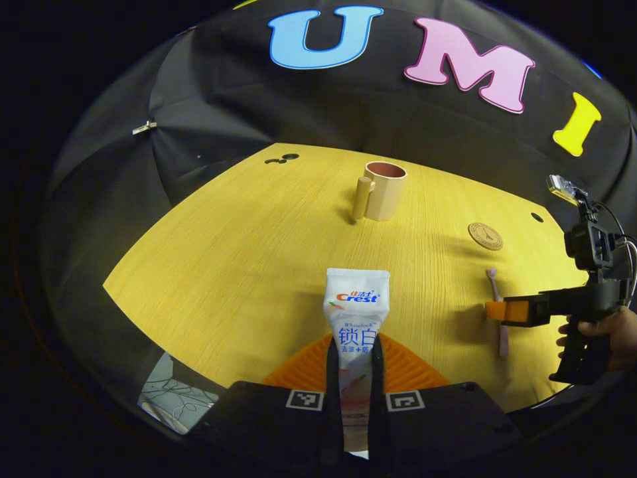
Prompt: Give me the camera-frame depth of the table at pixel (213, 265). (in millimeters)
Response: Estimated at 300 millimeters.

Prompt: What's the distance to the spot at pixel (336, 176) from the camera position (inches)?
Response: Roughly 20.0 inches.

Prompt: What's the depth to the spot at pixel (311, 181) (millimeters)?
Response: Its depth is about 491 millimeters.

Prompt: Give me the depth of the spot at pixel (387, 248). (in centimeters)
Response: I'd estimate 32.9 centimeters.

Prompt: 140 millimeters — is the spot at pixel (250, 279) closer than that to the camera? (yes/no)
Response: No

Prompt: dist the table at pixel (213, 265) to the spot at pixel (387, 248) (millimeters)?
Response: Best guess: 277 millimeters.

